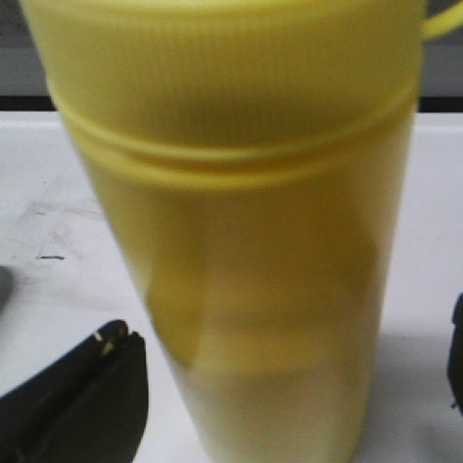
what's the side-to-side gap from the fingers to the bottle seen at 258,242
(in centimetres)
0.7 cm to the left
